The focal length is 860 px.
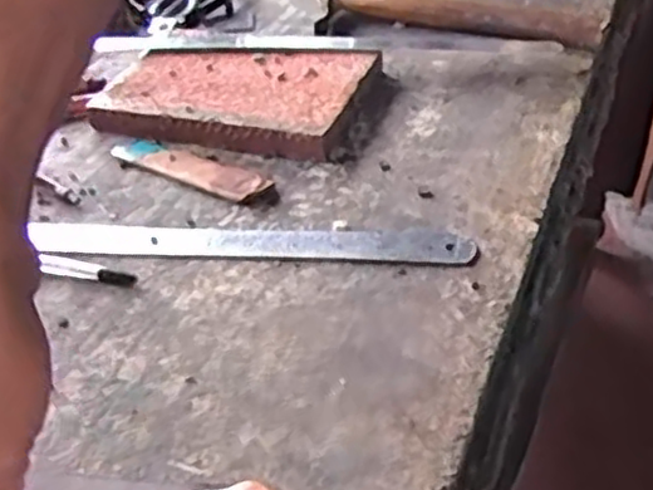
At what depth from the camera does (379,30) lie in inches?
28.25

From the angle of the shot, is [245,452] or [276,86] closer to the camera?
[245,452]

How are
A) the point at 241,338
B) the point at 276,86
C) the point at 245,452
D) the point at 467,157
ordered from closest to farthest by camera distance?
the point at 245,452 < the point at 241,338 < the point at 467,157 < the point at 276,86

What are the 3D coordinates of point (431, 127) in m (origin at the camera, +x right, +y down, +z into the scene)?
(0.072, -0.081, 0.593)

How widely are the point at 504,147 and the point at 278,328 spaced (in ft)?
0.71

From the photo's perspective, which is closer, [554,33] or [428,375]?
[428,375]

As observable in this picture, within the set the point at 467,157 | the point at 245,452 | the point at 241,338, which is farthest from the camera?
the point at 467,157

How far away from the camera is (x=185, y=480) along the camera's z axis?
0.37 metres

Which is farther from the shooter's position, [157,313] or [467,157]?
[467,157]

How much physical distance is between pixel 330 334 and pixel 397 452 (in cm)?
7.8

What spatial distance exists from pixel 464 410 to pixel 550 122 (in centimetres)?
27.0

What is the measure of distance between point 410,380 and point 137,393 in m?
0.13

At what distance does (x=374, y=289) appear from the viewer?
460mm

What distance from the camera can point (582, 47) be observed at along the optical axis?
0.67 metres

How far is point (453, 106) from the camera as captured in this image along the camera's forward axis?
0.61m

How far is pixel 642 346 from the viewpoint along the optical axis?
158.5 cm

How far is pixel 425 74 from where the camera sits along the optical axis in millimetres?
662

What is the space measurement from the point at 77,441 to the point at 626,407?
1.24m

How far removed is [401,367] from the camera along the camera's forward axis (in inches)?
16.28

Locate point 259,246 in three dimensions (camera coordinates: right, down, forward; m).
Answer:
(-0.039, 0.001, 0.492)

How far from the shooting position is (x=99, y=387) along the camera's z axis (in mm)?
414

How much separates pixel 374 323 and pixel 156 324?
11.4 centimetres

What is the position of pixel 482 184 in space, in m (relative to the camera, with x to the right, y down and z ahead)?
(0.096, -0.038, 0.532)
